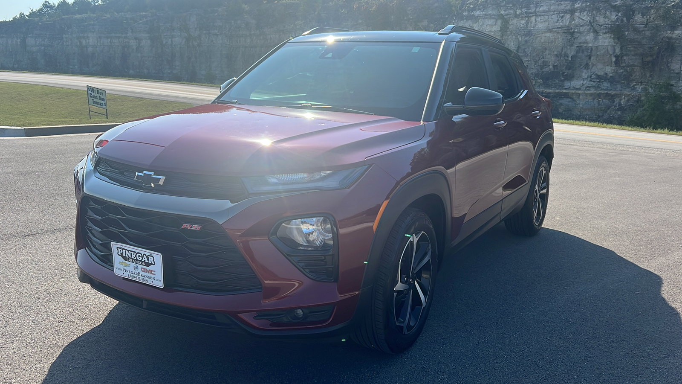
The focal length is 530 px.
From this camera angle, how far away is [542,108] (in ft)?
18.5

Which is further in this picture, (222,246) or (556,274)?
(556,274)

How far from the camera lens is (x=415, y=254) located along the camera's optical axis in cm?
315

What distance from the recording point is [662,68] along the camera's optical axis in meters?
45.7

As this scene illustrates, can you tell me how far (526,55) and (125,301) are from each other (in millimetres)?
53879

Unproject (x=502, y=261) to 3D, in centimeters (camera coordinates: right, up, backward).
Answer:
(151, -65, -493)

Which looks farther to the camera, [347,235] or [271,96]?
[271,96]

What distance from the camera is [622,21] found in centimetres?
4731

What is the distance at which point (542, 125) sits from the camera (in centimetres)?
553

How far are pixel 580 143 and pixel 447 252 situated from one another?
13859mm

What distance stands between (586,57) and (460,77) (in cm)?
5082

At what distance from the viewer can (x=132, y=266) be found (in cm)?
261

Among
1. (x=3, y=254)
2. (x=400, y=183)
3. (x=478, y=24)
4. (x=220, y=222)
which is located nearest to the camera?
(x=220, y=222)

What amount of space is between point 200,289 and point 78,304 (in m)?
1.55

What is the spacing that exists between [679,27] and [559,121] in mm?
28232

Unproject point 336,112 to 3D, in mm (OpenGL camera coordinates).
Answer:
(-32, 520, -3475)

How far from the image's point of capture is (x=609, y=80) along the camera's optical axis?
47.8 m

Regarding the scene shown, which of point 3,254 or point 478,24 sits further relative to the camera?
point 478,24

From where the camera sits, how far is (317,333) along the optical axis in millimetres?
2545

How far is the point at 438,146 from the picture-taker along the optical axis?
3289 mm

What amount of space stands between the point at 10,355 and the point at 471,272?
3405mm

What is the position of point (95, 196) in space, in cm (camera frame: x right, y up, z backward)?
(-126, -3, -272)

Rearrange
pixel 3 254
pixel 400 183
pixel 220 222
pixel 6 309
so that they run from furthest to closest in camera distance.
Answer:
pixel 3 254 > pixel 6 309 > pixel 400 183 > pixel 220 222
